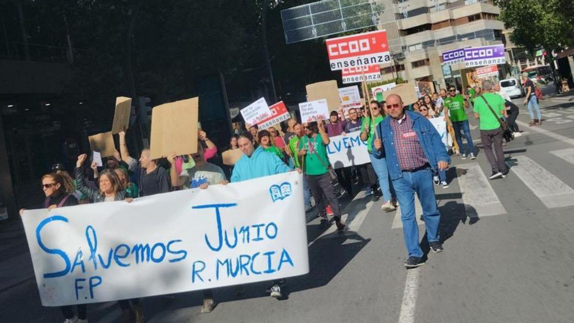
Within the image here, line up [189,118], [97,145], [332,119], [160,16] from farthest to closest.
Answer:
[160,16], [332,119], [97,145], [189,118]

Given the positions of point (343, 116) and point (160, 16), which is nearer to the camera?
point (343, 116)

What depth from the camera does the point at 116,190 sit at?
21.1ft

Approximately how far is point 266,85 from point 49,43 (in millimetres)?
15431

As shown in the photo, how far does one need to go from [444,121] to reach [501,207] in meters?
6.07

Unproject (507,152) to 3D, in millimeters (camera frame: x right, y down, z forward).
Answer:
(4958, -205, 14234)

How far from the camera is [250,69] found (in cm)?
3216

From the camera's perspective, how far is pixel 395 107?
259 inches

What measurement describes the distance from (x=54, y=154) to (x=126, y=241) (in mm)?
18398

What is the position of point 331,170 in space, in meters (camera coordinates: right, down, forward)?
(0.71, 0.15, 10.18)

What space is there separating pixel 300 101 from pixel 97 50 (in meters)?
26.0

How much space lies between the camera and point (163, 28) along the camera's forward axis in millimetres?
19641

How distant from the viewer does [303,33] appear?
33625mm

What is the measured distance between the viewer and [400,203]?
6590 millimetres

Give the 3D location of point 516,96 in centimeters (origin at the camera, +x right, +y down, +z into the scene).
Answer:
(1817, -511, 5000)

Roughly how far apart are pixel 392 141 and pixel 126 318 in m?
3.27

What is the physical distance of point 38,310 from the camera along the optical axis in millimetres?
7855

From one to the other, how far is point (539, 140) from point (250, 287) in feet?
36.6

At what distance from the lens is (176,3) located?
19.3 m

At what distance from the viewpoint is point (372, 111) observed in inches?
379

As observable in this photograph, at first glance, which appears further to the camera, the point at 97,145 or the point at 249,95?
the point at 249,95

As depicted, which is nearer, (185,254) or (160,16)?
(185,254)

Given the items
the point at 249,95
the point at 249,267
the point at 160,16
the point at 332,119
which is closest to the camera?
the point at 249,267
